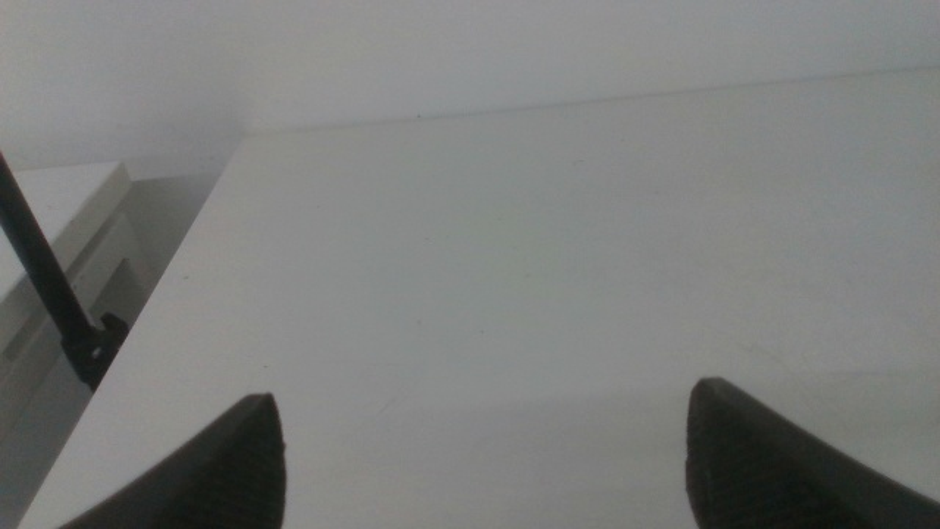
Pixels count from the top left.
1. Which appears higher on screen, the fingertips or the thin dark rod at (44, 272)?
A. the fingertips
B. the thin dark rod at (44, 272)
B
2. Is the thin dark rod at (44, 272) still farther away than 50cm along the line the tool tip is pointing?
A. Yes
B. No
B
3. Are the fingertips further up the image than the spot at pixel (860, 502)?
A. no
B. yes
B
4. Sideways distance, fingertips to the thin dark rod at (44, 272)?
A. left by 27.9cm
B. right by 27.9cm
A
